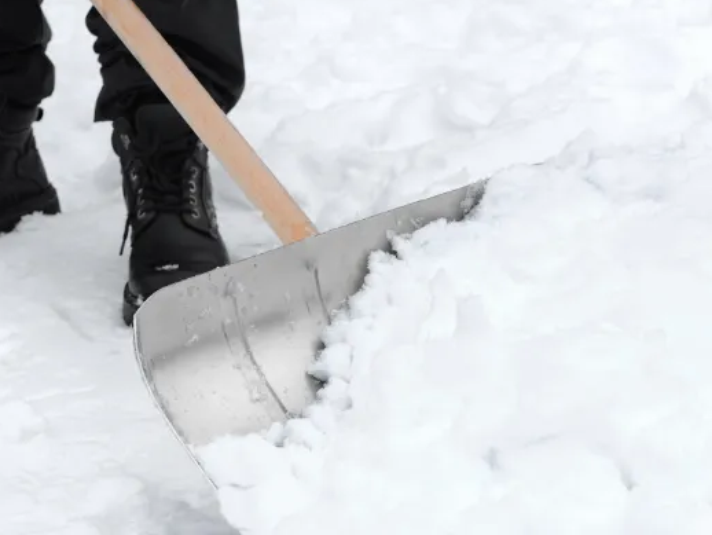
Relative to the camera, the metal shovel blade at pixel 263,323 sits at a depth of 161.7 cm.
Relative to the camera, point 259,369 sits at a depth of 159.6 cm.
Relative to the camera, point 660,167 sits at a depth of 169.4 cm.
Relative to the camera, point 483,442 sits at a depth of 145.7 cm.
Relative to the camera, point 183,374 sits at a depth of 156.8 cm.
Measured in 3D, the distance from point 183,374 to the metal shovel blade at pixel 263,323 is 9.9 cm.
